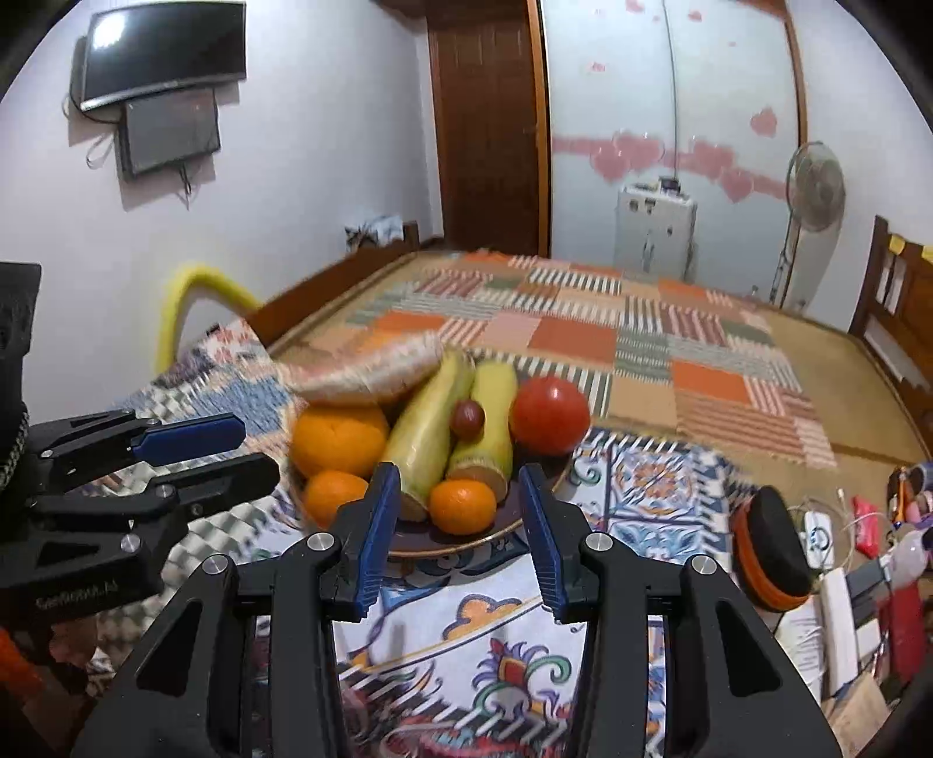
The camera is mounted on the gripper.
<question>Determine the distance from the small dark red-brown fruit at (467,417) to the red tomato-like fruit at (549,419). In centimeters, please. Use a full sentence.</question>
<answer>The distance of the small dark red-brown fruit at (467,417) from the red tomato-like fruit at (549,419) is about 4.5 cm.</answer>
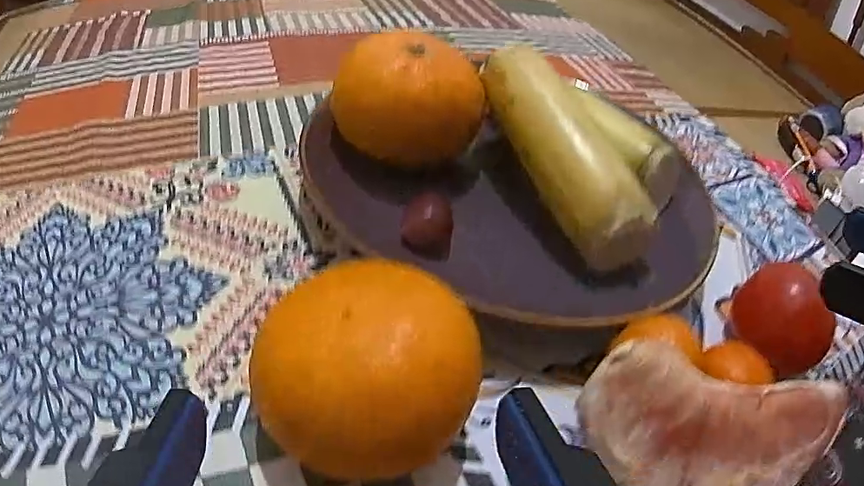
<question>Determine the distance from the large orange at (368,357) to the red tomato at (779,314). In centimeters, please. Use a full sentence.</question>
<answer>The distance of the large orange at (368,357) from the red tomato at (779,314) is about 16.2 cm.</answer>
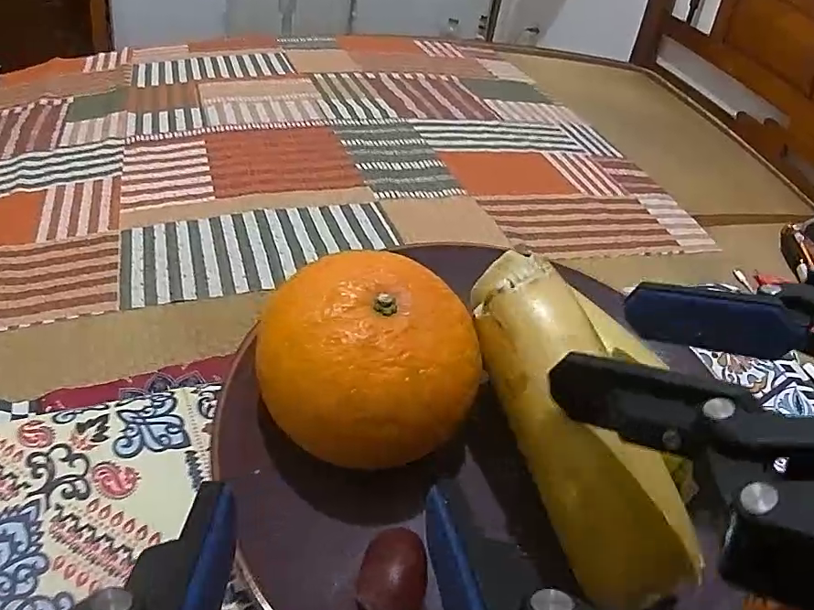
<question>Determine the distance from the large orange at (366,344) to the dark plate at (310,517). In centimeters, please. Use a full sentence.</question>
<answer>The distance of the large orange at (366,344) from the dark plate at (310,517) is about 5.5 cm.</answer>
